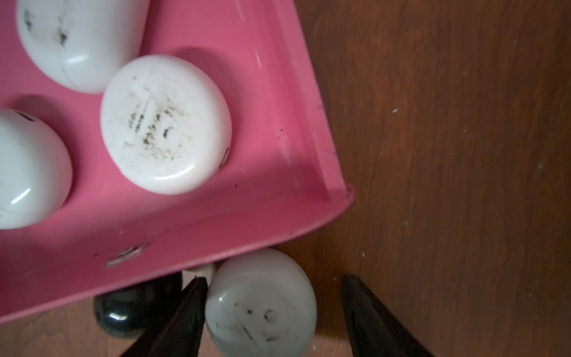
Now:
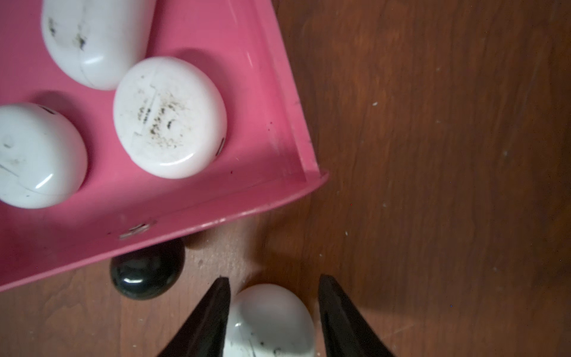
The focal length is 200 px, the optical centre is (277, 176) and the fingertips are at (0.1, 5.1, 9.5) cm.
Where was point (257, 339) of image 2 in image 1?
out of view
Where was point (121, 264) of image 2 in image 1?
[106, 297]
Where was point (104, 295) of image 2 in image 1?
[89, 323]
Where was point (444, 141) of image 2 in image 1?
[472, 152]
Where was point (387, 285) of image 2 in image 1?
[409, 312]
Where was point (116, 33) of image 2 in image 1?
[103, 27]
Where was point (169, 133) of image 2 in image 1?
[166, 143]
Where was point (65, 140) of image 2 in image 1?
[45, 151]
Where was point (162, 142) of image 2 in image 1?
[157, 153]
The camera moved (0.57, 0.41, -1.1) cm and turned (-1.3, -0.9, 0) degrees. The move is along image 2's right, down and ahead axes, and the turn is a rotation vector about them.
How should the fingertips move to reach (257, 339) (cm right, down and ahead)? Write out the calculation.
Match in image 1: out of view, so can't triangulate
Estimated depth ≈ 8.5 cm
Right of the camera ≈ -0.9 cm
Down from the camera ≈ 6.5 cm
Offset = (right, down, depth) - fingertips = (-0.9, 6.5, 8.5) - (0.1, 5.1, 9.5) = (-1.0, 1.4, -1.0) cm
Between the fingers? yes
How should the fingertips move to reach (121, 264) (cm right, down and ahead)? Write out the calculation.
Match in image 1: (106, 297)
Lens distortion: small
With the camera's turn undone = (106, 297) rotated by (1.3, 0.9, 0) degrees = (114, 289)
Shift in y = 289 - 264 = 25 px
Pixels from centre = 289 - 176 = 113 px
Depth = (focal length × move down - pixels from centre × move ahead) / shift = (200 × 0.41 - 113 × (-1.1)) / 25 = (82 - (-124.3)) / 25 = 206.3 / 25 = 8.3 cm
Right of the camera ≈ -6.5 cm
Down from the camera ≈ 3.4 cm
Offset = (right, down, depth) - fingertips = (-6.5, 3.4, 8.3) - (0.1, 5.1, 9.5) = (-6.6, -1.7, -1.2) cm
Between the fingers? no
